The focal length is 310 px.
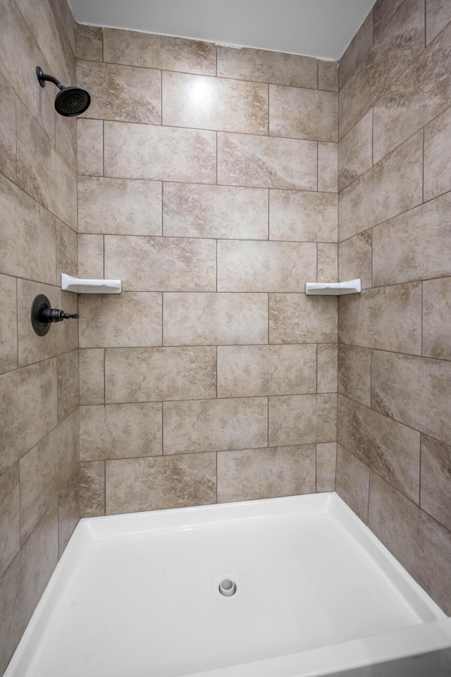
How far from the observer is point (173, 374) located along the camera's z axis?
1.59 meters

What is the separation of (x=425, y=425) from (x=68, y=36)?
7.17ft

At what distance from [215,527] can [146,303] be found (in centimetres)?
118

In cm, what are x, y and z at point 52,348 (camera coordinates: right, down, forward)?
(-68, 4, 122)

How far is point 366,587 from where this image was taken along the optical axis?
125 cm

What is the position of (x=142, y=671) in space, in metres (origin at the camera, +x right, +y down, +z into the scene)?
(-0.25, 1.01, 0.96)

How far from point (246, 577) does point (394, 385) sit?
1.00m

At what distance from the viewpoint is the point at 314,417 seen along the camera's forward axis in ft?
5.71

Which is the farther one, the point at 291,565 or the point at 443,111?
the point at 291,565

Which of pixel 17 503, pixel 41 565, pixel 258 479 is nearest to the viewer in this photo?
pixel 17 503

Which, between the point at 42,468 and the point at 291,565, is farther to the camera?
the point at 291,565

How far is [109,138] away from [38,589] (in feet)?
6.23

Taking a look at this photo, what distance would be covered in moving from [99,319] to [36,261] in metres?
0.47

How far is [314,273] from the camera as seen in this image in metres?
1.70

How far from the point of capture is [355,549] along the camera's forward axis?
1441 millimetres

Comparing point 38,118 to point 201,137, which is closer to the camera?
point 38,118

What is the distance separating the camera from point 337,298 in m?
1.73

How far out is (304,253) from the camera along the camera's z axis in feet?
5.55

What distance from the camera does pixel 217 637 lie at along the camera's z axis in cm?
106

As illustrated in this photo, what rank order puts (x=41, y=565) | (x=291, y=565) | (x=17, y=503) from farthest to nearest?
(x=291, y=565)
(x=41, y=565)
(x=17, y=503)

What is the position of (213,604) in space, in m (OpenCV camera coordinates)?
(-0.05, 1.00, 1.18)

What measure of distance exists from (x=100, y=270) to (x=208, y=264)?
526mm

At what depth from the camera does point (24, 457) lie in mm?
1004
